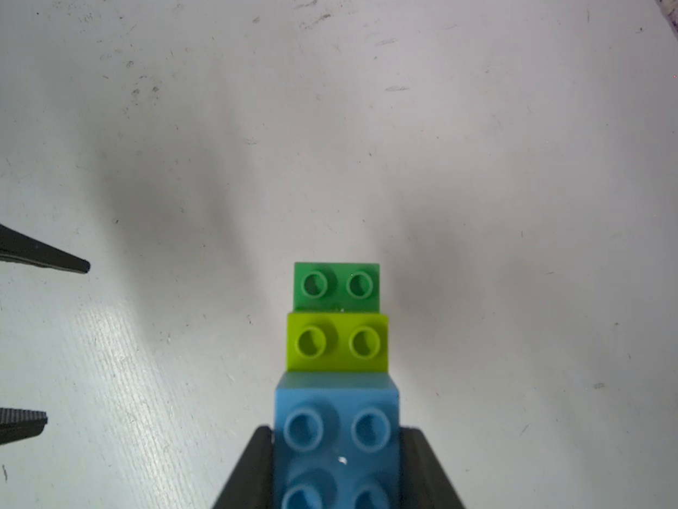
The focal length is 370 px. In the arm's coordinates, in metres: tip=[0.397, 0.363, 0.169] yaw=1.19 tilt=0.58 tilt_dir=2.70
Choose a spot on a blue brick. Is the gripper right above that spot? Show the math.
Blue brick: at (336, 451)
Spot straight below the gripper: (336, 450)
Error right in the image ≈ -0.001 m
Error up in the image ≈ 0.004 m
Image right, in the arm's axes = (cos(yaw), sin(yaw)) = (cos(1.19), sin(1.19)) = (0.372, 0.928)
Image up, in the arm's axes = (-sin(yaw), cos(yaw)) = (-0.928, 0.372)
Move = error right × image right + error up × image up = -0.001 × (0.372, 0.928) + 0.004 × (-0.928, 0.372) = (-0.004, 0.001) m
New position = tip + move = (0.397, 0.363) + (-0.004, 0.001) = (0.393, 0.364) m
Length of the move = √((-0.004)² + 0.001²) = 0.004 m
Lined up (within 0.02 m)? 0.004 < 0.02, so yes
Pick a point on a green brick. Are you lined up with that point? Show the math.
Green brick: at (332, 288)
Spot straight below the gripper: (336, 450)
Error right in the image ≈ -0.001 m
Error up in the image ≈ 0.040 m
Image right, in the arm's axes = (cos(yaw), sin(yaw)) = (cos(1.19), sin(1.19)) = (0.372, 0.928)
Image up, in the arm's axes = (-sin(yaw), cos(yaw)) = (-0.928, 0.372)
Move = error right × image right + error up × image up = -0.001 × (0.372, 0.928) + 0.040 × (-0.928, 0.372) = (-0.037, 0.014) m
New position = tip + move = (0.397, 0.363) + (-0.037, 0.014) = (0.360, 0.377) m
Length of the move = √((-0.037)² + 0.014²) = 0.040 m
Lined up (within 0.02 m)? 0.040 ≥ 0.02, so no
